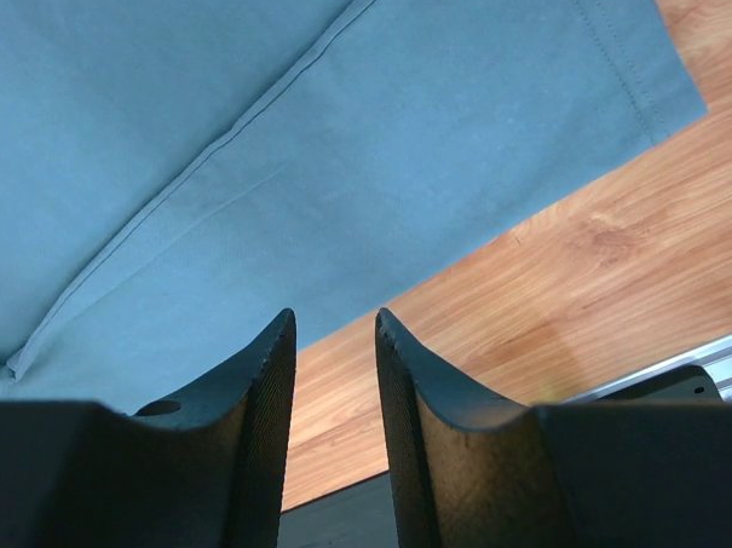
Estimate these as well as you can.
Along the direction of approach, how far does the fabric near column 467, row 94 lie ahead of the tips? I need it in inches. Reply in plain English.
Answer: 4.7 in more.
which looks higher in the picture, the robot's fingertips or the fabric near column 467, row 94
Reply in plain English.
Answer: In the picture, the fabric near column 467, row 94 appears higher than the robot's fingertips.
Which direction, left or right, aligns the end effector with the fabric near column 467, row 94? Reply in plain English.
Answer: My answer: right.
